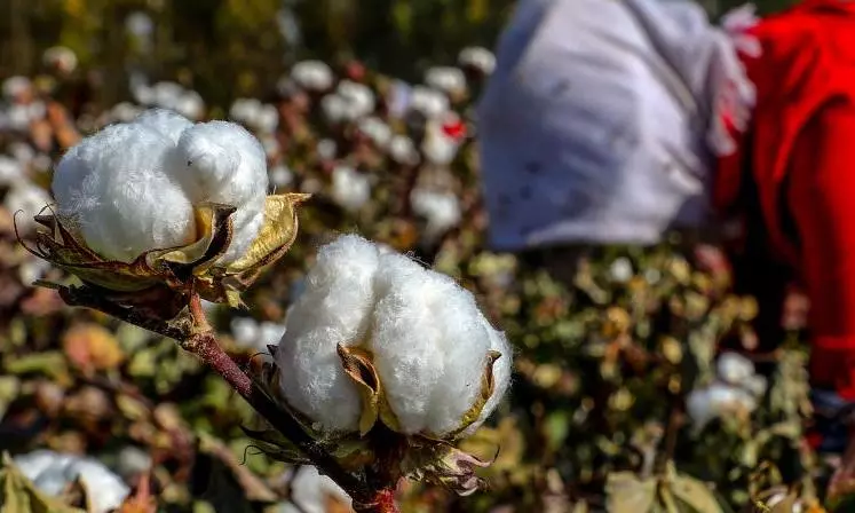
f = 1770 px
From this photo, how wide is the white cotton fiber at (395, 337)? No need to be exact. Answer in a sentence.
=> I'd put it at 0.06 m.
What is the real-world size of the cotton seed pod husk at (182, 258) at its longest? No need to be exact. Answer in a sentence.
=> I'd put the cotton seed pod husk at (182, 258) at 0.07 m.
How far do you reckon the cotton seed pod husk at (182, 258) is from the cotton boll at (325, 331)? No need to be exact. Tell me briefly.
=> Estimated: 0.04 m.
